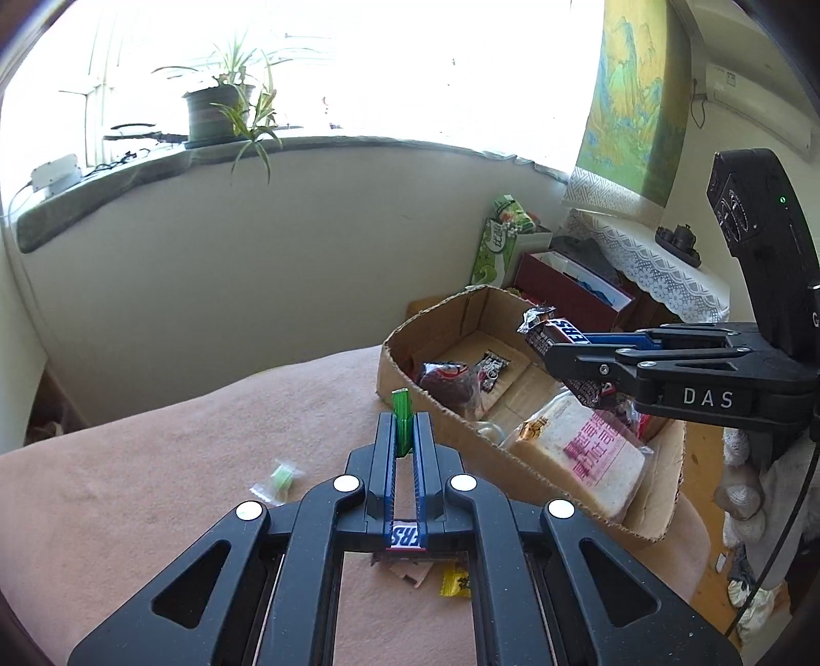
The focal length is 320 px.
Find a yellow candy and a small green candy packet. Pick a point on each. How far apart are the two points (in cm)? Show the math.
Yellow candy: at (456, 584), depth ~ 15.0 cm
Small green candy packet: at (400, 410), depth ~ 12.2 cm
Difference in the image plane ~ 12.9 cm
Depth difference = 15.0 - 12.2 = 2.8 cm
Total distance = sqrt(difference in the image plane**2 + depth difference**2) = sqrt(12.9**2 + 2.8**2) = 13.2 cm
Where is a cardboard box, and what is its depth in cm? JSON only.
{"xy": [410, 354], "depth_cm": 28.5}
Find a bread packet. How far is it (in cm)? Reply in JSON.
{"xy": [590, 456], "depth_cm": 19.2}
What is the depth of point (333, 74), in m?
0.93
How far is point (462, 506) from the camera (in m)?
0.07
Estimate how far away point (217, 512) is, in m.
0.17
